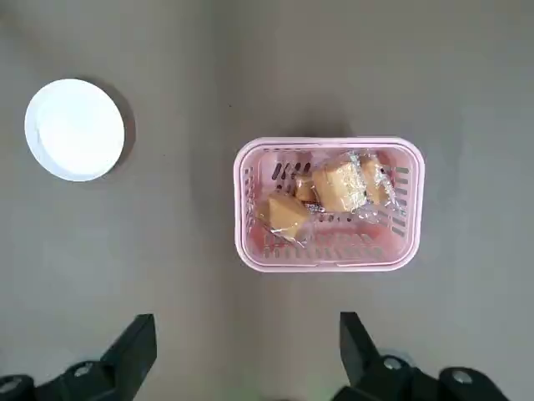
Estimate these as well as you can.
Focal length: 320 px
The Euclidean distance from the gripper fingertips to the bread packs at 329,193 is 39 centimeters.
